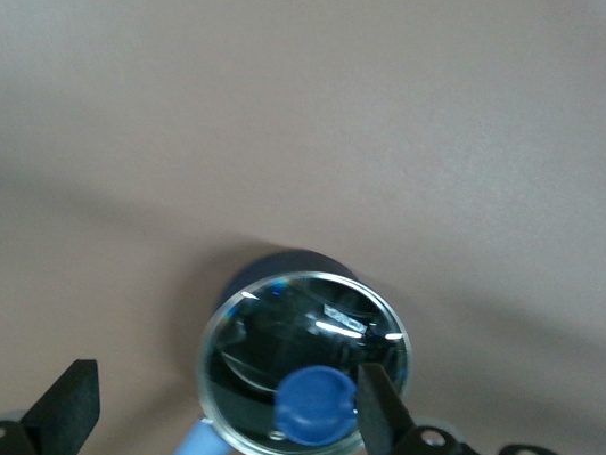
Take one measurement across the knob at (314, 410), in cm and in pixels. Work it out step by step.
Physical size ~ 5.7 cm
Edges: (314, 365), (314, 446)
Size in the image = 446 - 365 = 81 px
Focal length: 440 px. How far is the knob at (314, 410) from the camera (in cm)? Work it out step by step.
Distance from the camera = focal length * physical size / size in the image = 440 * 5.7 / 81 = 31.0 cm
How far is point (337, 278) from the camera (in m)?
0.340
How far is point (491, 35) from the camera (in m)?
0.393
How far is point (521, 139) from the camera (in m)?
0.412
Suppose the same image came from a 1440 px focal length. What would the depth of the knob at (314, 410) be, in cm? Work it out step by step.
Distance from the camera = focal length * physical size / size in the image = 1440 * 5.7 / 81 = 101.3 cm
